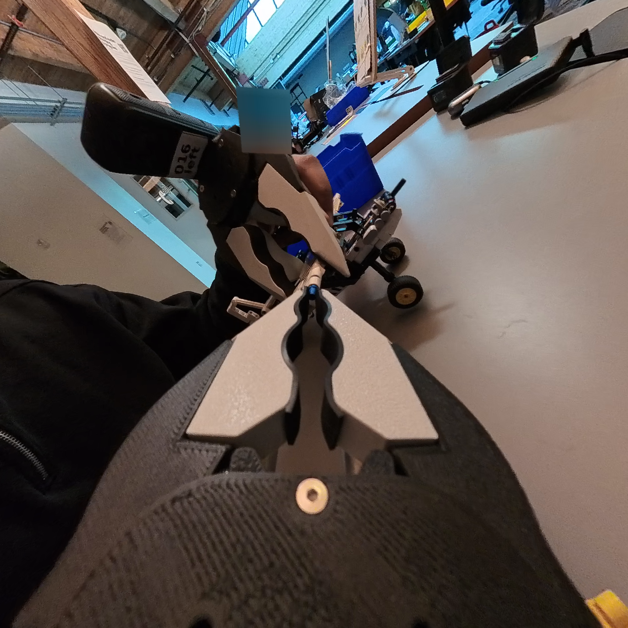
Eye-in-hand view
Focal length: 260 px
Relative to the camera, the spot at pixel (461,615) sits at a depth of 38 mm.
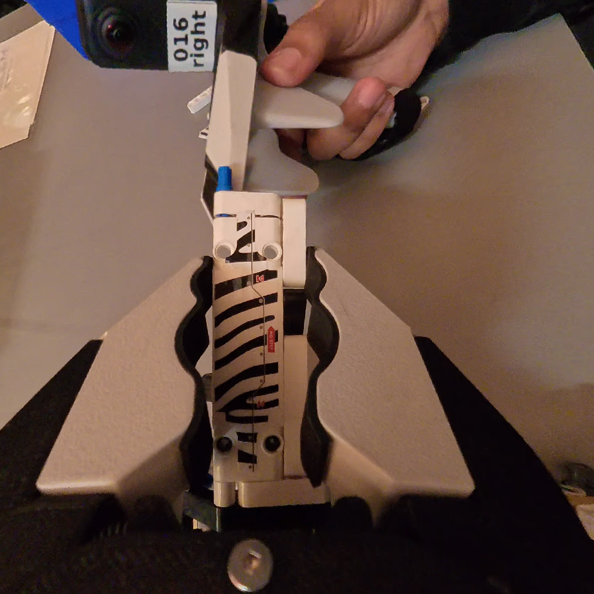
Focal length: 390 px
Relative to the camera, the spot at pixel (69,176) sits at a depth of 372 mm.
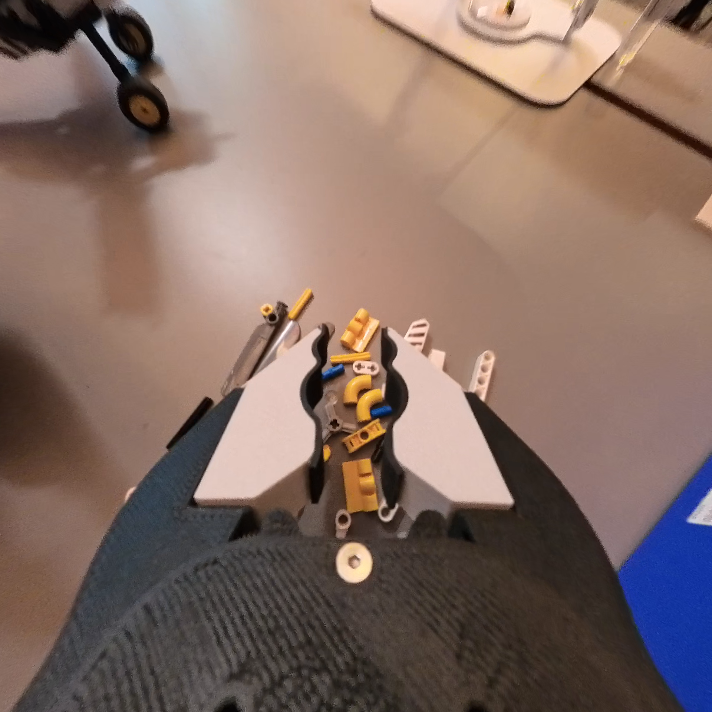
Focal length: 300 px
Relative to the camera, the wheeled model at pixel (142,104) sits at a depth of 209 mm.
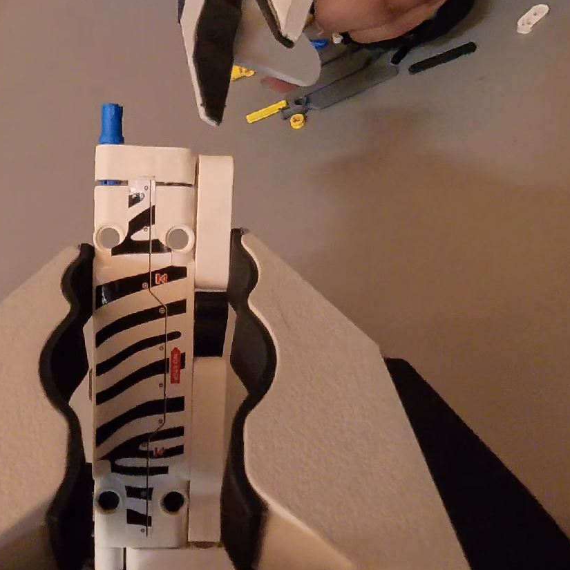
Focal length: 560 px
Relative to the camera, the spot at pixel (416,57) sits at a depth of 325 mm.
